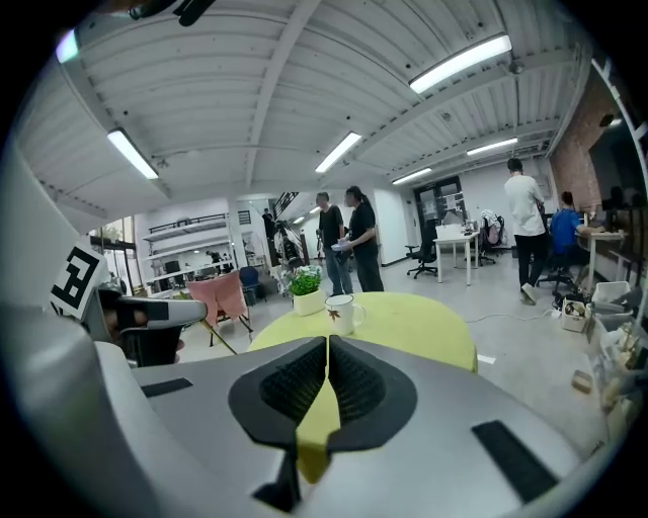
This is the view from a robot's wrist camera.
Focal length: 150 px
Find the distance between the point at <417, 319> and the camera.
Answer:
Roughly 0.40 m.
How far back from the lens is the point at <370, 183>?
Answer:
Roughly 4.36 m.
Let me know the depth of the point at <421, 160>.
Answer:
Roughly 3.56 m.
